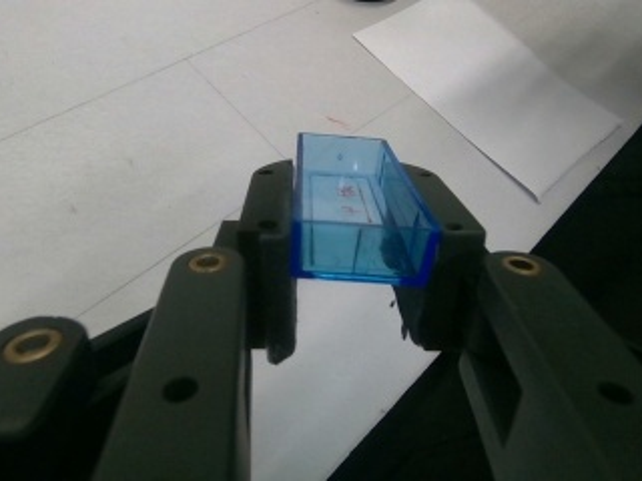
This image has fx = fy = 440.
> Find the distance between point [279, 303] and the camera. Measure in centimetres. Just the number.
8.9
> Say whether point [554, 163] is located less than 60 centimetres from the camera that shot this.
Yes
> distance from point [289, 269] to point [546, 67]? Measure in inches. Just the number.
11.5
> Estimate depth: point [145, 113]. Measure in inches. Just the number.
8.5
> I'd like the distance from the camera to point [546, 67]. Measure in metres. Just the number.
0.298
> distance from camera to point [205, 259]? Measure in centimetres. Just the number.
8.1
